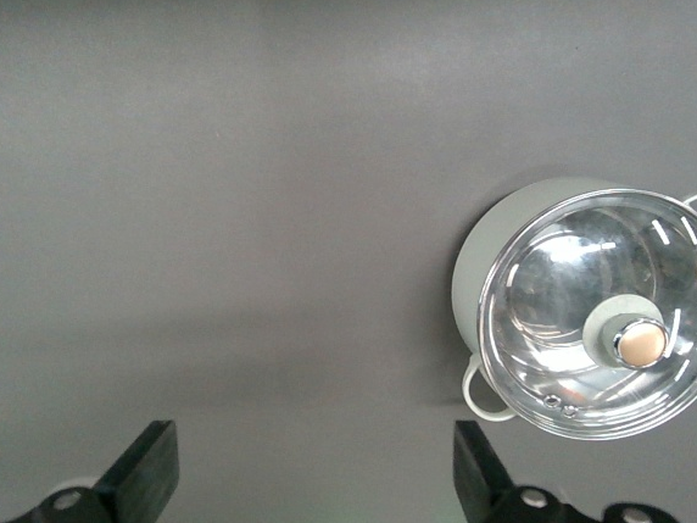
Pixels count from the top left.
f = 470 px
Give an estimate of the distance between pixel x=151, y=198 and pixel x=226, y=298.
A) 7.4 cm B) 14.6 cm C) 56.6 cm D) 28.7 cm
B
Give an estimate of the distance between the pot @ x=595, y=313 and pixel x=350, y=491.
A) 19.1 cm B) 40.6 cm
B
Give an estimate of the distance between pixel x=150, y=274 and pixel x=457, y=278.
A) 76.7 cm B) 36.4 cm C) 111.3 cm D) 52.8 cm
B
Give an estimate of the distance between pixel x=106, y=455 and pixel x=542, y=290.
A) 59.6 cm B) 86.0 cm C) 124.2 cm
A
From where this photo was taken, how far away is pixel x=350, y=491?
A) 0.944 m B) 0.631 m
B
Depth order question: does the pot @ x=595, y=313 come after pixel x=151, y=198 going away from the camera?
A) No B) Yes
A
